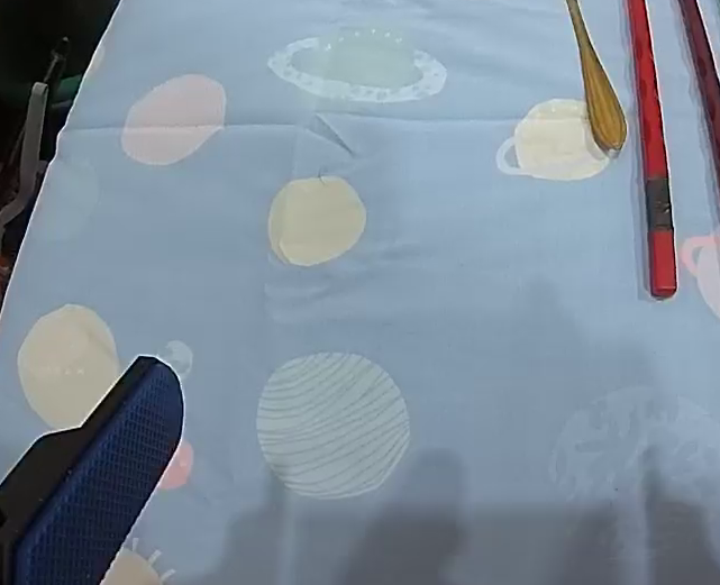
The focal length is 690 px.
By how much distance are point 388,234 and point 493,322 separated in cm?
4.7

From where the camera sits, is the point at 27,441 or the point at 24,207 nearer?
the point at 27,441

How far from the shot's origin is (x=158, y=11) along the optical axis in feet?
0.983

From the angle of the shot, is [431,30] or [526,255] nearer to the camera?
[526,255]

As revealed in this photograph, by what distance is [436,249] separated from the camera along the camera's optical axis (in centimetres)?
22.0

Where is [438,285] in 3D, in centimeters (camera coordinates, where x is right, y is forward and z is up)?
(2.4, 21.6, 0.2)

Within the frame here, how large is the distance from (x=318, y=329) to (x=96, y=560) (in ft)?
0.452

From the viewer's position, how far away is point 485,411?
0.649 ft

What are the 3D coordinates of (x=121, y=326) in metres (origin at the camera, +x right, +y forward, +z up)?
(-0.086, 0.240, -0.015)

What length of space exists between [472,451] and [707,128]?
13.3cm

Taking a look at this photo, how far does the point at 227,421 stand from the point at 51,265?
103 mm

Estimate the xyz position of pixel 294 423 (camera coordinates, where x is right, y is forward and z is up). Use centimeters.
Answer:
(-2.1, 21.1, -4.1)

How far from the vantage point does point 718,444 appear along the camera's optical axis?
175mm

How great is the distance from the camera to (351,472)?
202mm

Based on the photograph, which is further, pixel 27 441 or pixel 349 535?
pixel 27 441

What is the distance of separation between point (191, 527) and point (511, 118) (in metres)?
0.174

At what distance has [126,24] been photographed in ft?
0.998

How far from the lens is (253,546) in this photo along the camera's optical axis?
0.657 ft

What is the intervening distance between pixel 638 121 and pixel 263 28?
160 millimetres

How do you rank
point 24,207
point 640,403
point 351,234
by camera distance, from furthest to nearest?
point 24,207 > point 351,234 > point 640,403

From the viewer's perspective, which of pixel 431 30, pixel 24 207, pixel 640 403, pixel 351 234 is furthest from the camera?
pixel 24 207

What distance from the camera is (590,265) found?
204mm

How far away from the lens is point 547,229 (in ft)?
0.697
